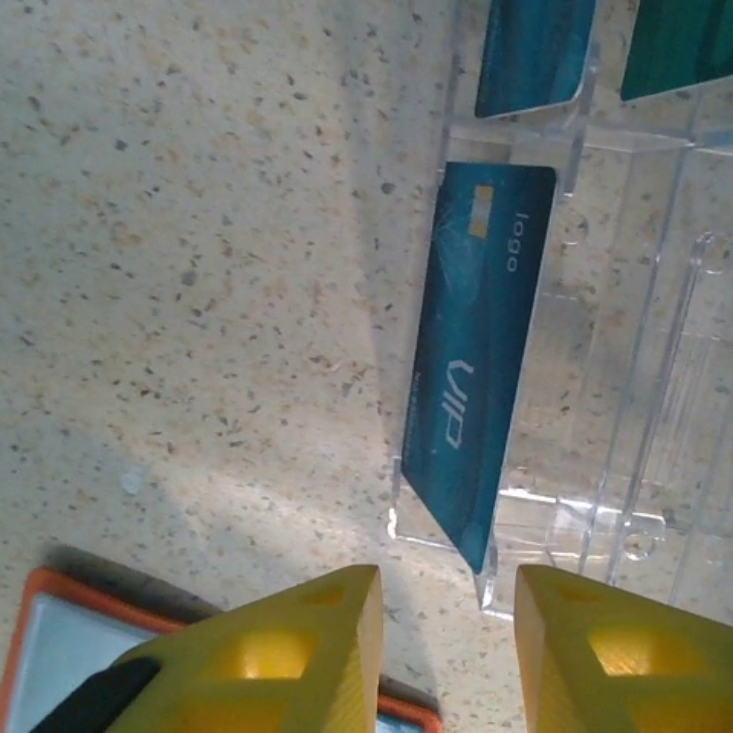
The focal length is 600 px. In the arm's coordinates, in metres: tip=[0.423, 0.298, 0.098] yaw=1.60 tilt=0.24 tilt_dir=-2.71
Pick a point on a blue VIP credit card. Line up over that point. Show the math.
Blue VIP credit card: pixel (475, 382)
Where the gripper would land: (463, 487)
Error right in the image ~ 0.003 m
Error up in the image ~ 0.023 m
Image right, in the arm's axes = (cos(yaw), sin(yaw)) = (cos(1.60), sin(1.60)) = (-0.029, 1.000)
Image up, in the arm's axes = (-sin(yaw), cos(yaw)) = (-1.000, -0.029)
Move = error right * image right + error up * image up = 0.003 * (-0.029, 1.000) + 0.023 * (-1.000, -0.029) = (-0.023, 0.002) m
New position = tip + move = (0.423, 0.298) + (-0.023, 0.002) = (0.400, 0.300) m
Length of the move = sqrt((-0.023)**2 + 0.002**2) = 0.023 m
Lined up to begin with (within 0.02 m)? 0.023 >= 0.02, so no
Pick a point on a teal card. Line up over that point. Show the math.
Teal card: pixel (720, 38)
Where the gripper would land: (463, 487)
Error right in the image ~ 0.041 m
Error up in the image ~ 0.085 m
Image right, in the arm's axes = (cos(yaw), sin(yaw)) = (cos(1.60), sin(1.60)) = (-0.029, 1.000)
Image up, in the arm's axes = (-sin(yaw), cos(yaw)) = (-1.000, -0.029)
Move = error right * image right + error up * image up = 0.041 * (-0.029, 1.000) + 0.085 * (-1.000, -0.029) = (-0.086, 0.039) m
New position = tip + move = (0.423, 0.298) + (-0.086, 0.039) = (0.337, 0.337) m
Length of the move = sqrt((-0.086)**2 + 0.039**2) = 0.094 m
Lined up to begin with (within 0.02 m)? 0.094 >= 0.02, so no
